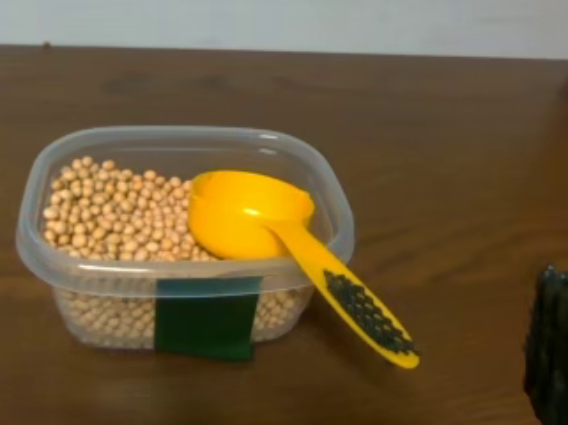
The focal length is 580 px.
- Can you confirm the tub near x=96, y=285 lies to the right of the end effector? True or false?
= false
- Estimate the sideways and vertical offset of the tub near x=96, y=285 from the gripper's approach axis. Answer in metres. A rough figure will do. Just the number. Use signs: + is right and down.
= -0.06, 0.08
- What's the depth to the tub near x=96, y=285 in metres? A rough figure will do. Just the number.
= 0.24
